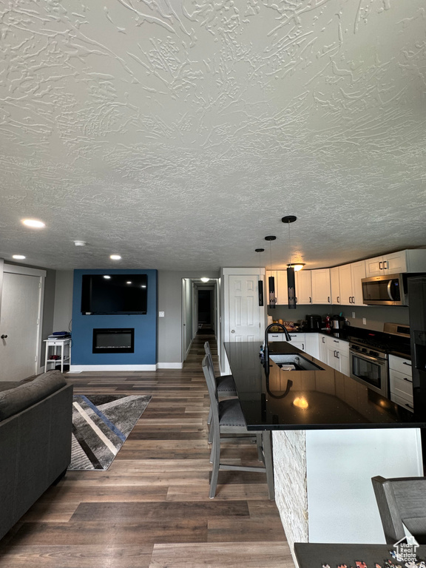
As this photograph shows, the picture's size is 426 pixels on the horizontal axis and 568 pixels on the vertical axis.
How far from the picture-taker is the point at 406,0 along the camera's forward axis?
0.59 meters

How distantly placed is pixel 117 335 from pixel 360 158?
5.49 metres

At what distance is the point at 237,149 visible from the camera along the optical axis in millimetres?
1203

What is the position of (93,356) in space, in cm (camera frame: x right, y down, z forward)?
(-262, 158, 554)

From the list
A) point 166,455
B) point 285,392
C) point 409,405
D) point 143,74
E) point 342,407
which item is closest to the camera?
point 143,74

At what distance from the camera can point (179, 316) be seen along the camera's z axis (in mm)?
5836

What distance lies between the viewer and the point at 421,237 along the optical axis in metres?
2.93

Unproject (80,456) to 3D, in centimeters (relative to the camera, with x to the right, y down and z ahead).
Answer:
(-130, 169, 247)

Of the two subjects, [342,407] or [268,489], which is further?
[268,489]

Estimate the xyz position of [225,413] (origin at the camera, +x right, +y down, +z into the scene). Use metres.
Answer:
(0.11, 1.09, 2.14)

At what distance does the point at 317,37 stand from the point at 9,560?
2.81 m

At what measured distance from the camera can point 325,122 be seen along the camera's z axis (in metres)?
1.01

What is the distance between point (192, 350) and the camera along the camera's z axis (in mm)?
7918

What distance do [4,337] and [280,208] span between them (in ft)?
17.2

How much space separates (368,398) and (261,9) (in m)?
1.83

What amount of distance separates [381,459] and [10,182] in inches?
102

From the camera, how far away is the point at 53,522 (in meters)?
1.72

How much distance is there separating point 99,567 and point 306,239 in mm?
3208

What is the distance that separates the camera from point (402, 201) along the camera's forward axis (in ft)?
6.14

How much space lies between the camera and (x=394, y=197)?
1.79m

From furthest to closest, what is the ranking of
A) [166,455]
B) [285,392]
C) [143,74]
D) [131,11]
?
[166,455] > [285,392] > [143,74] > [131,11]

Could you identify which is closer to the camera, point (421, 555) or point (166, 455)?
point (421, 555)
